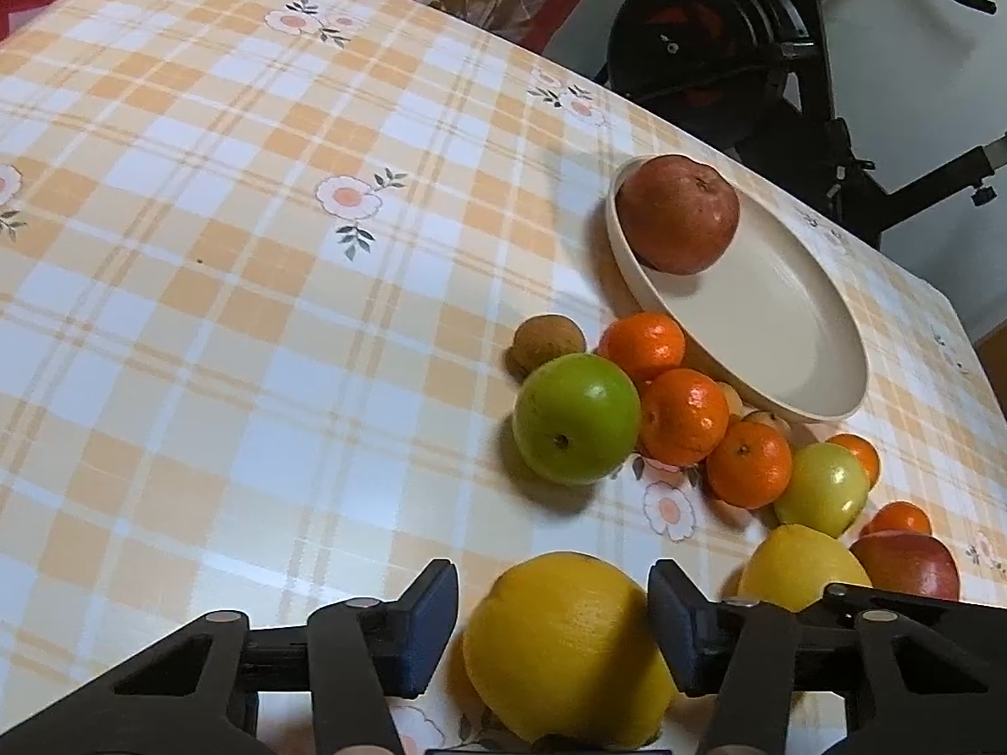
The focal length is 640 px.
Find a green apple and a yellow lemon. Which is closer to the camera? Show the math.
Green apple: at (577, 417), depth ≈ 20.9 cm
Yellow lemon: at (568, 656), depth ≈ 14.6 cm
Comparison: 14.6 < 20.9
Answer: yellow lemon
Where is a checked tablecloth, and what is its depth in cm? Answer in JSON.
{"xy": [139, 274], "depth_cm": 19.3}
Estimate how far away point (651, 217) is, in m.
0.30
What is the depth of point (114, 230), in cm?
19.5
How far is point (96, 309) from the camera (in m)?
0.18
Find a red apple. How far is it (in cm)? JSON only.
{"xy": [678, 215], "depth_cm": 30.0}
